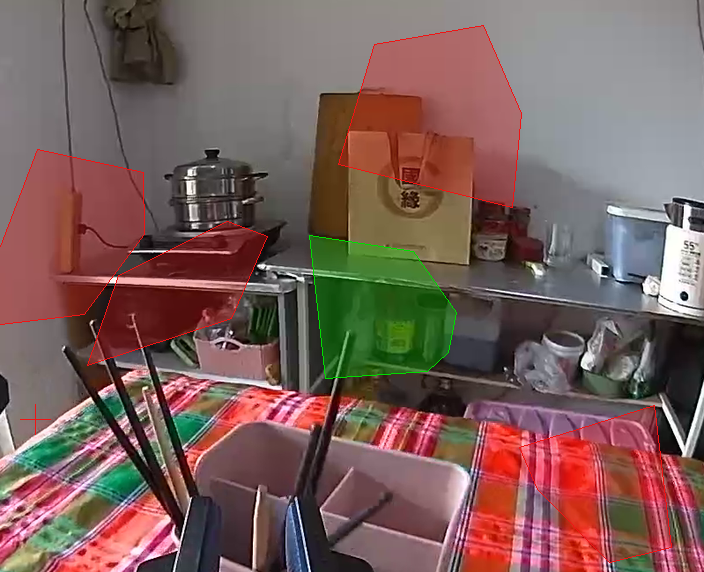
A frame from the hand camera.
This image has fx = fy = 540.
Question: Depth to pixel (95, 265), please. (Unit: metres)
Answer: Maybe 1.46m.

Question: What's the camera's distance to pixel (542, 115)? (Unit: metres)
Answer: It's 1.44m away.

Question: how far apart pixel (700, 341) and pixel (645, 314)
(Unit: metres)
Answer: Looks like 0.38m.

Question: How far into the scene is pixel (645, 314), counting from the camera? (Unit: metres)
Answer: The camera is 1.05m from pixel (645, 314).

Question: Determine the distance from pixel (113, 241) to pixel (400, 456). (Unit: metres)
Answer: About 1.56m.

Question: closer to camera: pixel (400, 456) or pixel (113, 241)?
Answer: Pixel (400, 456) sits closer.

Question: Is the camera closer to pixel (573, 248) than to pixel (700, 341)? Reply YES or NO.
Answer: NO

